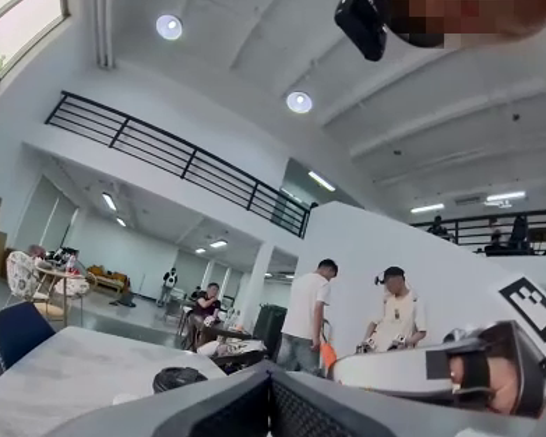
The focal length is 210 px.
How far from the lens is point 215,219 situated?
4.10 meters

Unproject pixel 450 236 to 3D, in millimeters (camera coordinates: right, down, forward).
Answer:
(3650, 191, 3643)

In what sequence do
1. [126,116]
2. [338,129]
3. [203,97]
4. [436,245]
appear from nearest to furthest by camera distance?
[436,245]
[126,116]
[203,97]
[338,129]

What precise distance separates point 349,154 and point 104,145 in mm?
6344

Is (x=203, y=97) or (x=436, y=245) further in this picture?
(x=203, y=97)

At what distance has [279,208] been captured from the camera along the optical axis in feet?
17.16

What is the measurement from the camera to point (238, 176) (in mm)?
4717

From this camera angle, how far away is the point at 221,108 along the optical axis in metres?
4.79

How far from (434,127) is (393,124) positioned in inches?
42.62

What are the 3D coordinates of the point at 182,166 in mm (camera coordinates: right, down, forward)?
(-1781, -1077, 4094)

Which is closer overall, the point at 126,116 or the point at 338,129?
the point at 126,116

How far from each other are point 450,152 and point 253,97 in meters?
5.48

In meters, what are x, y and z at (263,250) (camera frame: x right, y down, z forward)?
(-0.211, 0.678, 4.467)

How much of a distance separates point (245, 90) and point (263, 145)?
5.118ft

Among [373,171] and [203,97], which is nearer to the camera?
[203,97]

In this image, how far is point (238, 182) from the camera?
471.7cm

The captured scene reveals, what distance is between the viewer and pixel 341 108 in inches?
203.54

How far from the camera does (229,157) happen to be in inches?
184.65

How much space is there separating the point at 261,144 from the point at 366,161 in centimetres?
349.4

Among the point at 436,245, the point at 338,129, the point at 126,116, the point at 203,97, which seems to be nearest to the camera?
the point at 436,245

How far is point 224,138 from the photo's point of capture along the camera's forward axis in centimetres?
469.9

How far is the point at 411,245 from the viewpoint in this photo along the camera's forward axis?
2785mm

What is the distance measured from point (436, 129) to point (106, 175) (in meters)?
7.37
